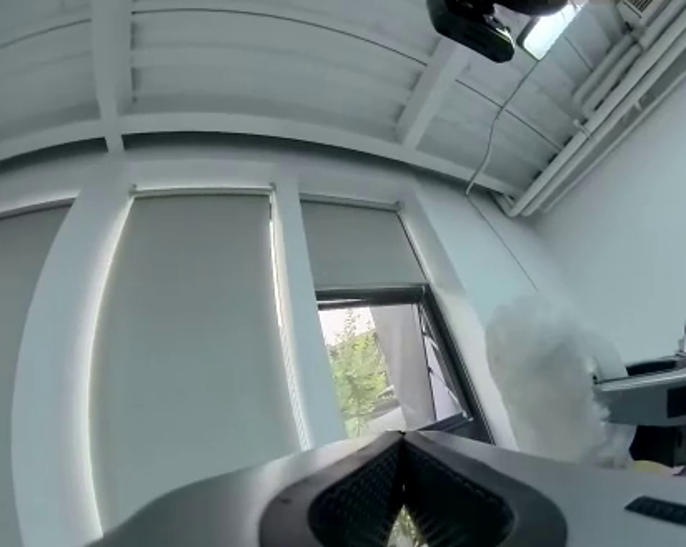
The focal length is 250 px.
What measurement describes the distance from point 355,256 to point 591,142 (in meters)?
2.144

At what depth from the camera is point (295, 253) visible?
1006 millimetres

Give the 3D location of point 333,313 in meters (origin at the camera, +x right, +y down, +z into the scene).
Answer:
(-0.050, 0.206, 1.305)

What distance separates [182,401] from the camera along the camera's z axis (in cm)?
75.1

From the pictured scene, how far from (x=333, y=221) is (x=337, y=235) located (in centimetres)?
10.3

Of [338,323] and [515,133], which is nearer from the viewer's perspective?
[338,323]

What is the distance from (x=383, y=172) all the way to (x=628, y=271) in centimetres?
211.1

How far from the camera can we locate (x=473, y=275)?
1.239m

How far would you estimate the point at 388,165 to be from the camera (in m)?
1.701

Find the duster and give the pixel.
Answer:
(541, 386)

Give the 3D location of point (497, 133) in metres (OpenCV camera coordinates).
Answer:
(1.150, -1.162, 1.663)

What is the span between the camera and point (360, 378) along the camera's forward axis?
1.403m

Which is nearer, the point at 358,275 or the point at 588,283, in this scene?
the point at 358,275

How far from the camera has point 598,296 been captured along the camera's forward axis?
4.754 ft

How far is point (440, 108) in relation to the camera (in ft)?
4.934

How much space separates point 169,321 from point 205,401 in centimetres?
34.5

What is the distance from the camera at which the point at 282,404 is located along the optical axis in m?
0.819

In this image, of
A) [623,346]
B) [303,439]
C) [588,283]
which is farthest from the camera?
[588,283]
